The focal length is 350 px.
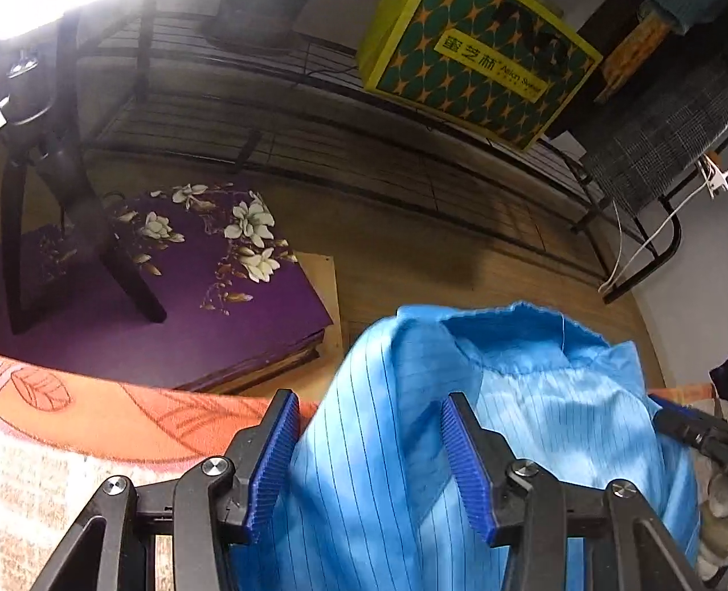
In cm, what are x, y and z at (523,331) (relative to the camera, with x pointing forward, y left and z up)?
(16.8, -8.2, -1.8)

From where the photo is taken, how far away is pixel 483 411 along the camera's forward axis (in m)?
0.142

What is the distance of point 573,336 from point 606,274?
122.0cm

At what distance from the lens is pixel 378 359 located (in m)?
0.105

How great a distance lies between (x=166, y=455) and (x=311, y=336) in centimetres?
20.2

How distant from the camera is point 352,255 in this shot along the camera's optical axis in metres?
0.639

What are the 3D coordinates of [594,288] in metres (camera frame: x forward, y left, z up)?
(1.035, -0.802, 0.035)

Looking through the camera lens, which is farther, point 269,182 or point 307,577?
point 269,182

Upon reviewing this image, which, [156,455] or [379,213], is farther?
[379,213]

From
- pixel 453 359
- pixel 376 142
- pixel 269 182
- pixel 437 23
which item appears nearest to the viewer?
pixel 453 359

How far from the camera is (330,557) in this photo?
8.7 cm

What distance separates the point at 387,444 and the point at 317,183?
0.635m

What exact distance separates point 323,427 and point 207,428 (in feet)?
0.137

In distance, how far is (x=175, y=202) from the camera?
299mm

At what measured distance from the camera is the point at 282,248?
1.040ft

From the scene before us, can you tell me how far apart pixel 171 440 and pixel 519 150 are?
0.714 metres

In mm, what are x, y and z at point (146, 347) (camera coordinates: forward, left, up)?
(226, 163, -37)

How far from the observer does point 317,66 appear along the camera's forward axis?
0.527 meters

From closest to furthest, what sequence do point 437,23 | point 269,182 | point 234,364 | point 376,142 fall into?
point 234,364 < point 437,23 < point 269,182 < point 376,142

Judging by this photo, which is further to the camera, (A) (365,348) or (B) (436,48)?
(B) (436,48)

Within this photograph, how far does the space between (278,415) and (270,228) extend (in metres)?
0.255

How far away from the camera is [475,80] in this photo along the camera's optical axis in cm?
47.7

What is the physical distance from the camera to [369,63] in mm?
478
